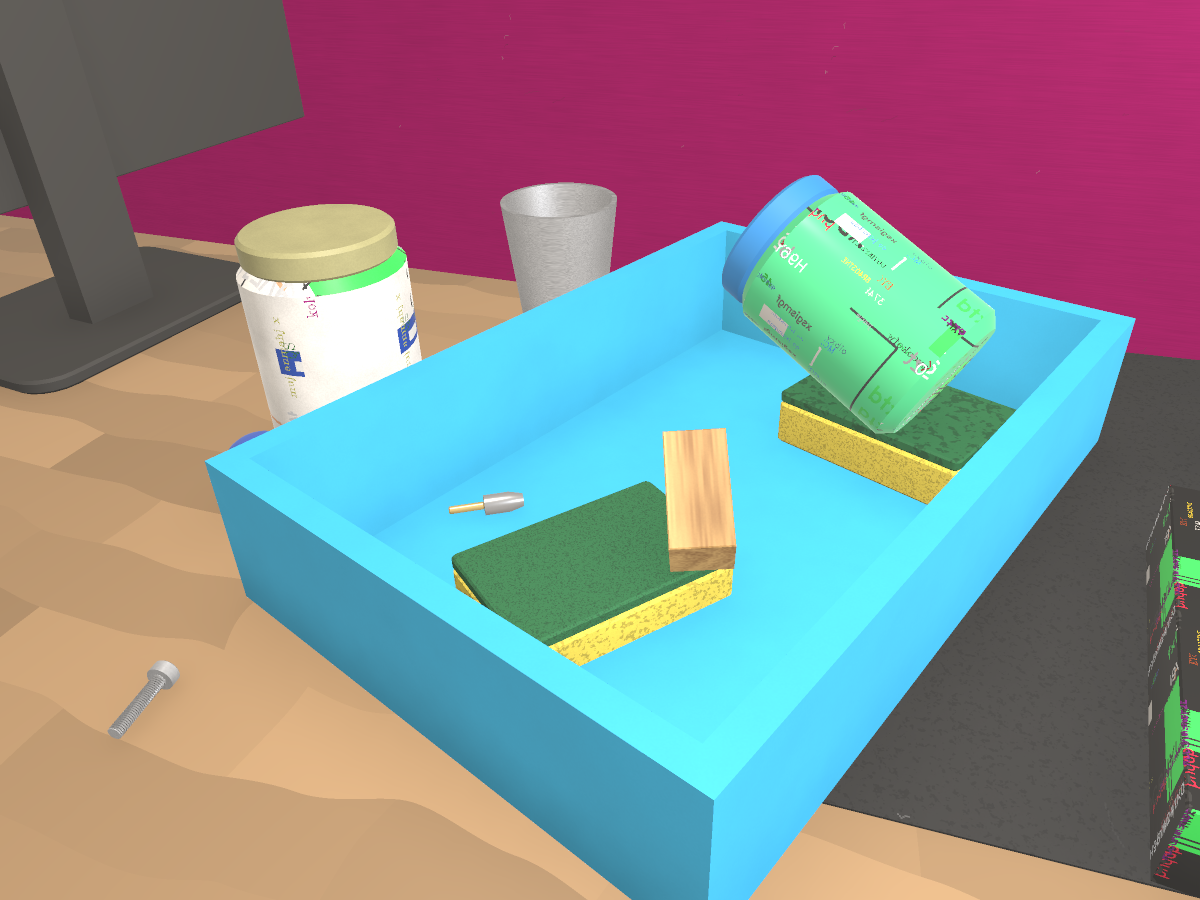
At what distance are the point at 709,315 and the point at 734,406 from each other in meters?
0.098

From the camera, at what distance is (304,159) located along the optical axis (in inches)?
40.44

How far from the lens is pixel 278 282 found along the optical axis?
0.444m

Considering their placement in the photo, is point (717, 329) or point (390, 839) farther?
point (717, 329)

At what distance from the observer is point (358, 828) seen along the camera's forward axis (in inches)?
12.73

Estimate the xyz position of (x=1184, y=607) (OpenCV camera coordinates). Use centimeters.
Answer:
(22.2, 6.0, 35.0)

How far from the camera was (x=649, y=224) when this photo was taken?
2.999ft

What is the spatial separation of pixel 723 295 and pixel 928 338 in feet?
0.789

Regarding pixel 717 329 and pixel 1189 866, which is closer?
pixel 1189 866

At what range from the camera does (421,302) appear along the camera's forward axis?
71.4 cm

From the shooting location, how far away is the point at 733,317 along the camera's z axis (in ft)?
2.091

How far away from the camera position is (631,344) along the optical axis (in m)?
0.572

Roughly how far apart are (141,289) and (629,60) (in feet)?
1.520

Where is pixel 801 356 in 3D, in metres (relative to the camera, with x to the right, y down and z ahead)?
(0.099, -0.046, 0.451)

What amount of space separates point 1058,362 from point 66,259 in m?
0.648

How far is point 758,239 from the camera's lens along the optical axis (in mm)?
441

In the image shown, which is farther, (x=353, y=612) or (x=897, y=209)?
(x=897, y=209)
